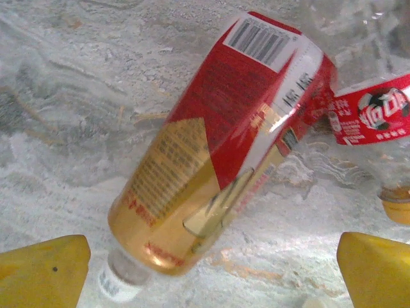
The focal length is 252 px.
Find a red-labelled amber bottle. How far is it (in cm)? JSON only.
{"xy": [218, 147], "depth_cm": 11.9}
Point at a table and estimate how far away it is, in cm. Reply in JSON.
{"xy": [64, 128], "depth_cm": 18.5}
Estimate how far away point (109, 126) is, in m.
0.18
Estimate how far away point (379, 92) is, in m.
0.13
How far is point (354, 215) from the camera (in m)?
0.20
